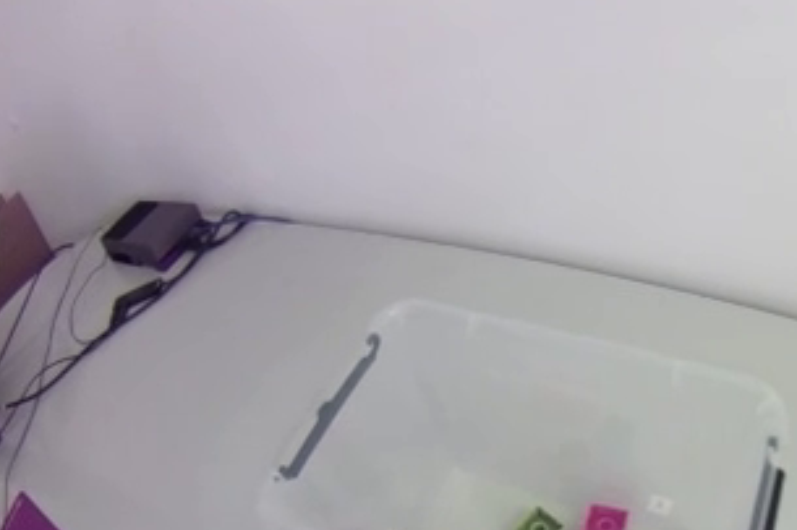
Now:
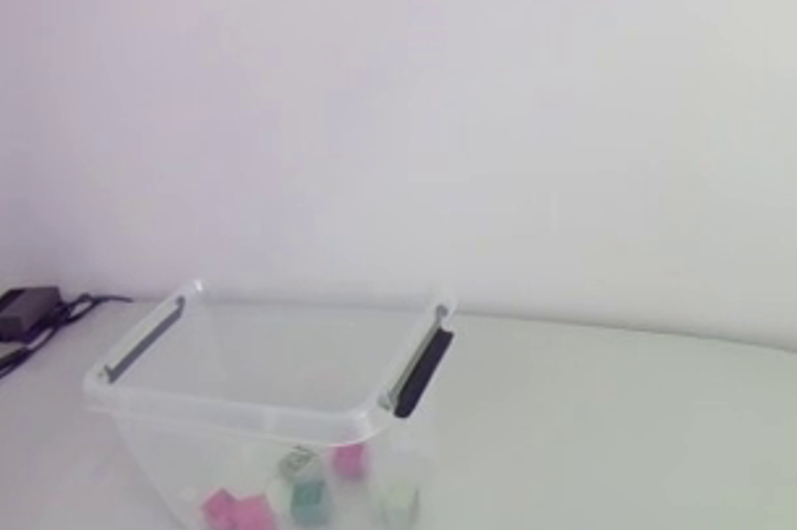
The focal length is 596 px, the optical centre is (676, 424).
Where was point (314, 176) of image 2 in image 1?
[535, 115]
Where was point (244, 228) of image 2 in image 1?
[436, 162]
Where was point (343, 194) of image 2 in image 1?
[575, 142]
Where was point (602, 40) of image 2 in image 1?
out of view
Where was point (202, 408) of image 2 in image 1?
out of view
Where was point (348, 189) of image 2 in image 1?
[583, 137]
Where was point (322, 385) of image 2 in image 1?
[573, 446]
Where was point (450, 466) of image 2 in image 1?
out of view
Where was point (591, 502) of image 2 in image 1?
out of view
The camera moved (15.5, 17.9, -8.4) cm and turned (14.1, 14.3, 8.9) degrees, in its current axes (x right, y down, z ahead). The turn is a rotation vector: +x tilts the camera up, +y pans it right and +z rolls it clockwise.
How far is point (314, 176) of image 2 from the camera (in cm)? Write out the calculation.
In image 1: (535, 115)
Lens distortion: too large to triangulate
Depth by eye: about 62.3 cm
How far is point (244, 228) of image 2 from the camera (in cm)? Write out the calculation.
In image 1: (436, 162)
Lens distortion: too large to triangulate
Depth by eye: about 65.3 cm
